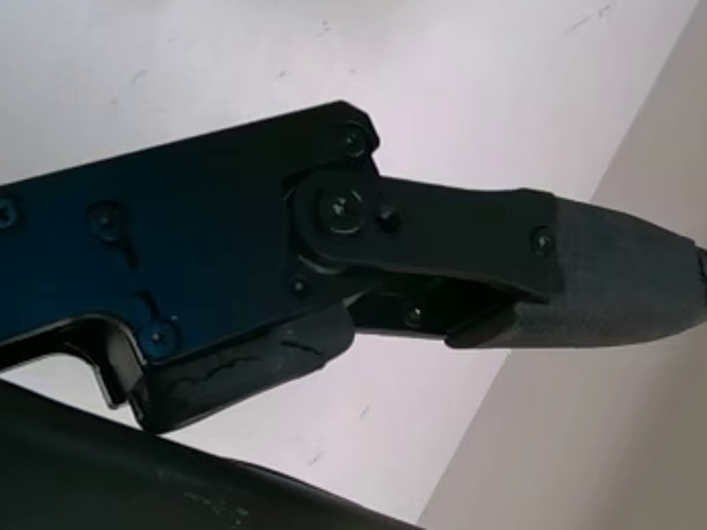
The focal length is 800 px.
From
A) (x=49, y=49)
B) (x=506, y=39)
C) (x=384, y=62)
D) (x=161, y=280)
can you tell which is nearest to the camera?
(x=161, y=280)

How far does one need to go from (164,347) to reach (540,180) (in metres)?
0.593

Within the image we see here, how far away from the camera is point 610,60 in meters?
0.678

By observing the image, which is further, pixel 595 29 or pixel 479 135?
pixel 595 29

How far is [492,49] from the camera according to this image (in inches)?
20.14

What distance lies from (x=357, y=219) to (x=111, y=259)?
27mm

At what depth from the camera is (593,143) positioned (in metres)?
0.711

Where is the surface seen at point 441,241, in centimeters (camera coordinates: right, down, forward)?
(1.0, -0.3, 9.4)

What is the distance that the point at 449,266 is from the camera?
0.308 feet

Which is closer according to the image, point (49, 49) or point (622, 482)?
point (49, 49)

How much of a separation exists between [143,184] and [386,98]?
1.200 ft

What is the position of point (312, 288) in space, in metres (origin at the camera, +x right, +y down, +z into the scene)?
(-0.004, 0.003, 0.087)

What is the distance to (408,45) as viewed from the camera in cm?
44.0

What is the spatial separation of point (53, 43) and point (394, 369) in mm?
324

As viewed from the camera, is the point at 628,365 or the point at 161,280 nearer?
the point at 161,280

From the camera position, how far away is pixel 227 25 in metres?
0.333

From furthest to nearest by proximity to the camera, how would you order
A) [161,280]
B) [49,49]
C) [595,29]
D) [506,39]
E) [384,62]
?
1. [595,29]
2. [506,39]
3. [384,62]
4. [49,49]
5. [161,280]

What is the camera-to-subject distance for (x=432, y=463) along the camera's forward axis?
645 mm

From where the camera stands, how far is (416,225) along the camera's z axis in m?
0.093

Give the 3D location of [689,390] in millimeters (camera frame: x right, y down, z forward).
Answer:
(311, 115, 718)

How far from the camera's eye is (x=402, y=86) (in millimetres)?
446

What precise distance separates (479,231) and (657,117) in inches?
30.02

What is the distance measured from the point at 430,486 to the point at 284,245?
60.4 cm
